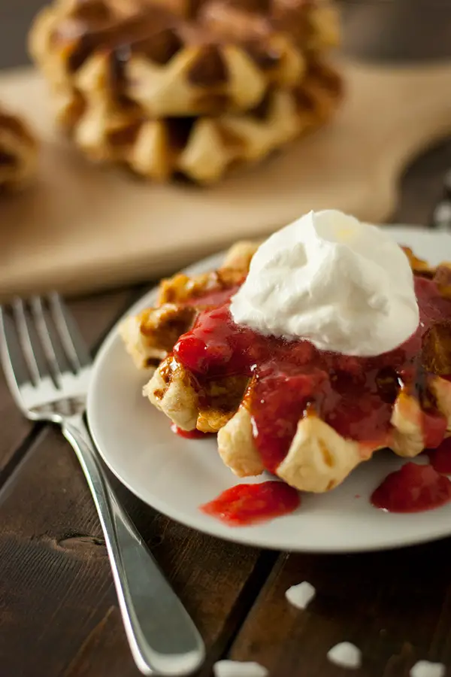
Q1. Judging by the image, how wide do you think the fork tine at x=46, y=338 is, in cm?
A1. 0.4 centimetres

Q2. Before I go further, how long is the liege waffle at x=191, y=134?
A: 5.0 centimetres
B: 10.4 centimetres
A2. B

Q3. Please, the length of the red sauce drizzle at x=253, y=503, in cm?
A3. 2.7 centimetres

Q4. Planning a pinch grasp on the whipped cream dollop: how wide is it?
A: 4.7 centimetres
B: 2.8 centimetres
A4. A

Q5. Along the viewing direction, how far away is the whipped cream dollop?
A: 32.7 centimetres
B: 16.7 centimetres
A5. A

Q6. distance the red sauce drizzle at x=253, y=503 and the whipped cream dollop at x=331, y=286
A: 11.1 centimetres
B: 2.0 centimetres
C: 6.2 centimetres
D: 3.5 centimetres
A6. C

